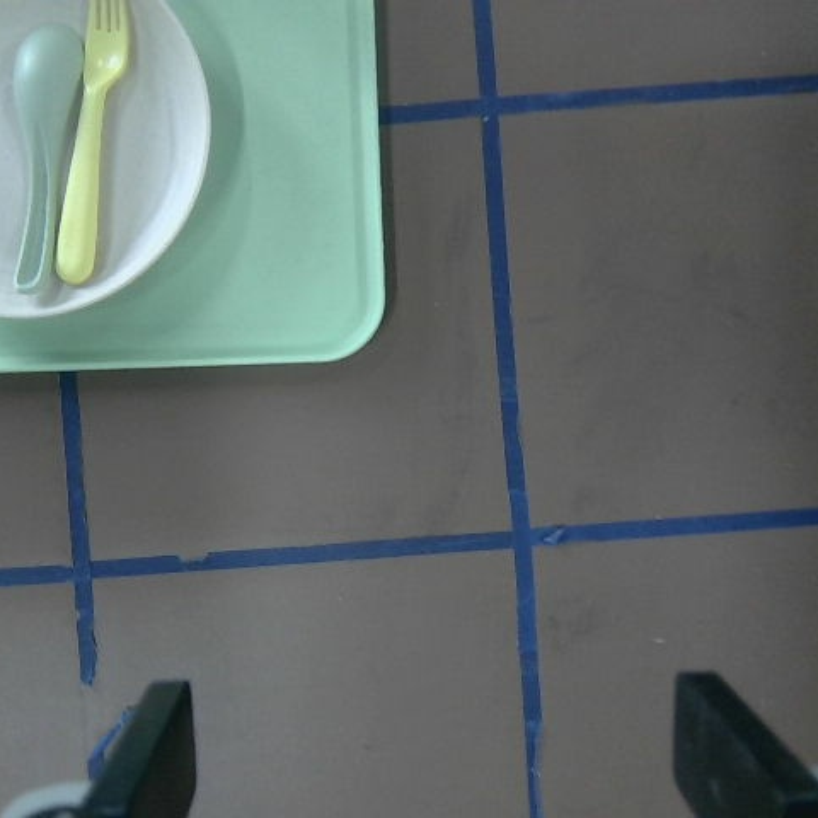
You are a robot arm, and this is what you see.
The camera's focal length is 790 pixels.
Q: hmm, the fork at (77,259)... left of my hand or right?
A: Left
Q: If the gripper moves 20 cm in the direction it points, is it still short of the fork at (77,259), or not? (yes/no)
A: Yes
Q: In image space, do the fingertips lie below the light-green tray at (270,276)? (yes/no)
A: Yes
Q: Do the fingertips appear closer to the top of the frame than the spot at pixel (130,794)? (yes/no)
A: Yes
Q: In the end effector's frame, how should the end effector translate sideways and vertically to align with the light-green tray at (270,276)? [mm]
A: 70 mm left / 103 mm up
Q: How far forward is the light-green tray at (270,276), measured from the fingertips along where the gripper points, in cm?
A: Around 28.9 cm
